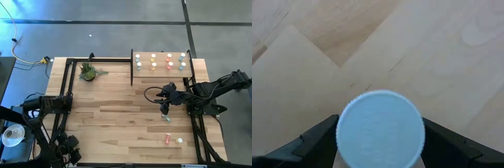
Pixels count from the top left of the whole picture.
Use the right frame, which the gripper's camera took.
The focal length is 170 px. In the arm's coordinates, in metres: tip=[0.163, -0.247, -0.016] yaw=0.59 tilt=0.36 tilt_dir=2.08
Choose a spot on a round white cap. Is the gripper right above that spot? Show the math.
Round white cap: pixel (380, 136)
Going straight down, the gripper lands at: (380, 123)
Error right in the picture: about -0.004 m
Error up in the picture: about 0.001 m
Picture right, in the arm's axes = (cos(yaw), sin(yaw)) = (cos(0.59), sin(0.59)) = (0.831, 0.556)
Picture up, in the arm's axes = (-sin(yaw), cos(yaw)) = (-0.556, 0.831)
Move = error right * picture right + error up * picture up = -0.004 * (0.831, 0.556) + 0.001 * (-0.556, 0.831) = (-0.004, -0.001) m
New position = tip + move = (0.163, -0.247) + (-0.004, -0.001) = (0.159, -0.248) m
Length of the move = sqrt((-0.004)^2 + (-0.001)^2) = 0.004 m
Lined up (within 0.02 m)? 0.004 < 0.02, so yes
